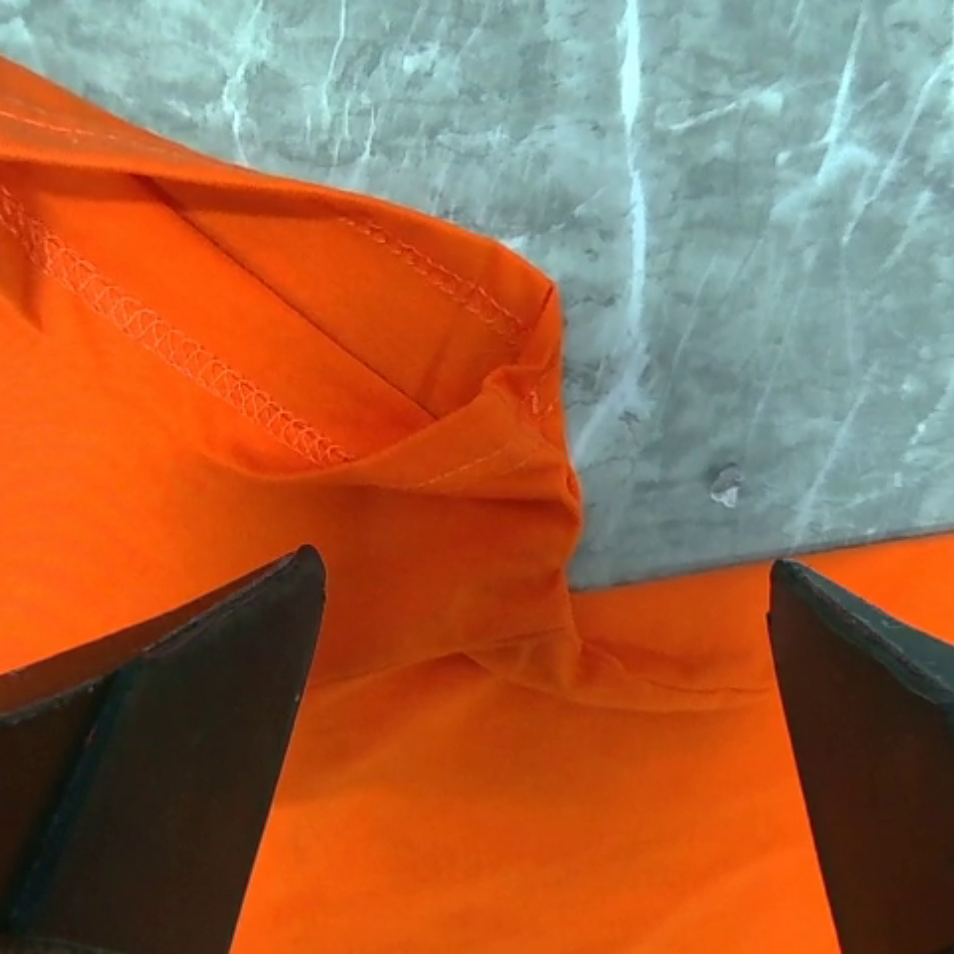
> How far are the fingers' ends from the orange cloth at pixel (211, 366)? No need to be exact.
Estimated at 9 centimetres.
